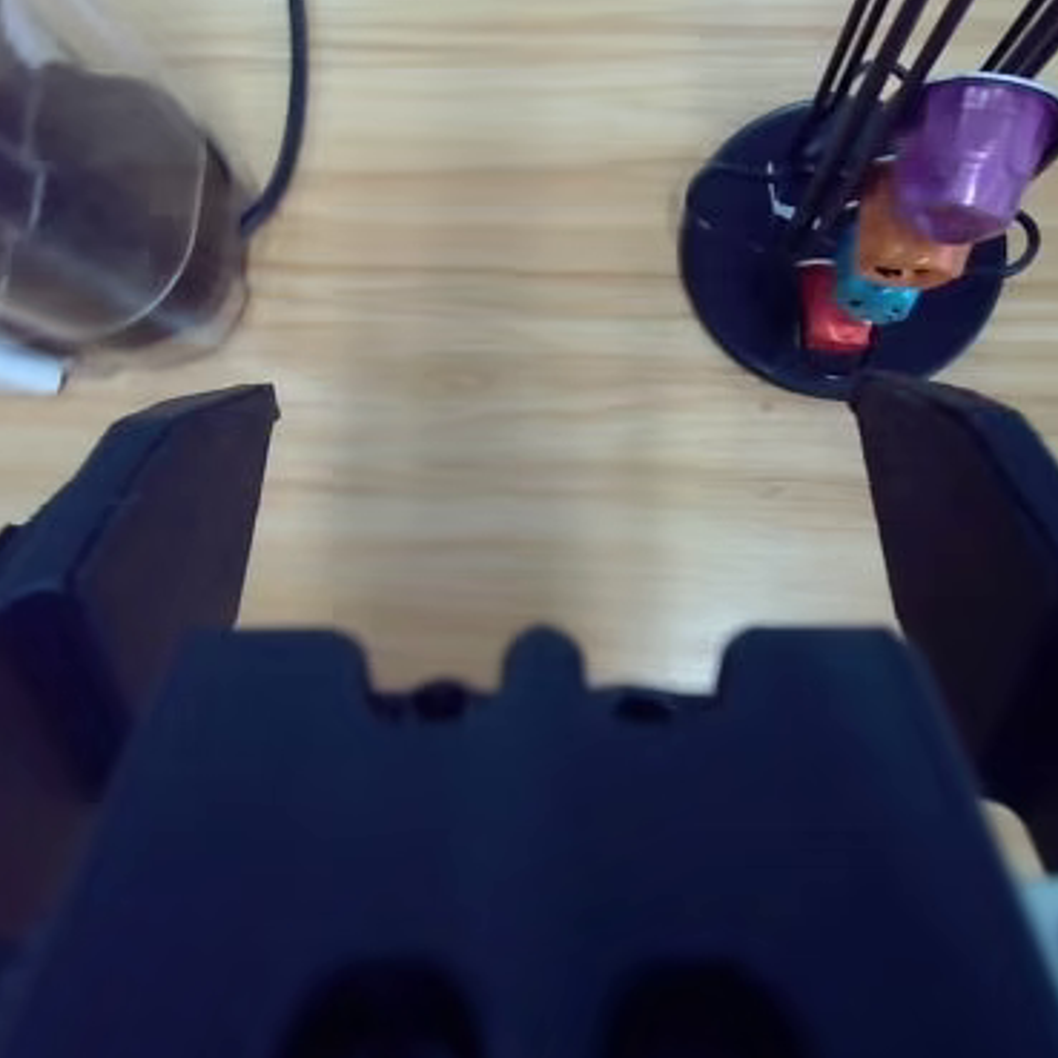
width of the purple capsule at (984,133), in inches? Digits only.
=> 1.0
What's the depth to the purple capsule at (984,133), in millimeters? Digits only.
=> 172
